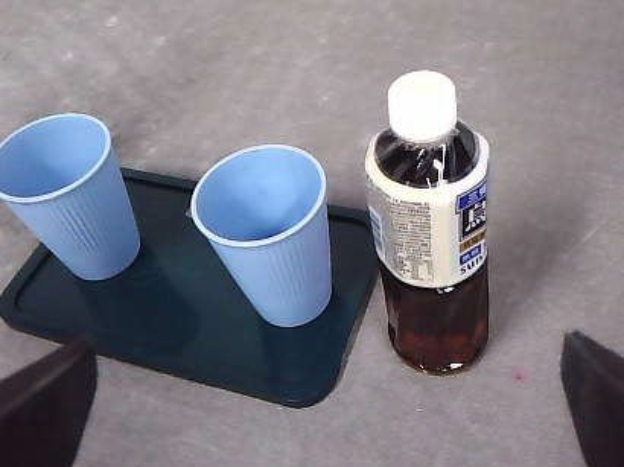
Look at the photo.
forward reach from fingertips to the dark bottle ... 196 mm.
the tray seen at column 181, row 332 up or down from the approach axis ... Down.
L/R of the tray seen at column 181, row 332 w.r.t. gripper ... Left.
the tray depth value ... 474 mm.
